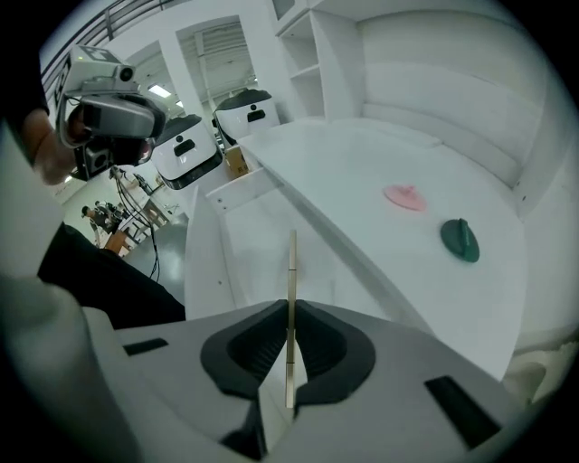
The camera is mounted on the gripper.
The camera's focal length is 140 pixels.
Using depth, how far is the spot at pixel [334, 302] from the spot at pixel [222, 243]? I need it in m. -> 0.300 meters
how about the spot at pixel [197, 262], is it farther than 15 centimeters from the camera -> yes
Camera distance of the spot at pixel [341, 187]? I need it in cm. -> 18.1 centimeters
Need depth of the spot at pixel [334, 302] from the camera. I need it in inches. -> 8.1 inches
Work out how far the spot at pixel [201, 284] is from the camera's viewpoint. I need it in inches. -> 6.9 inches
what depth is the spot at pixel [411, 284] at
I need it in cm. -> 8.7 centimeters
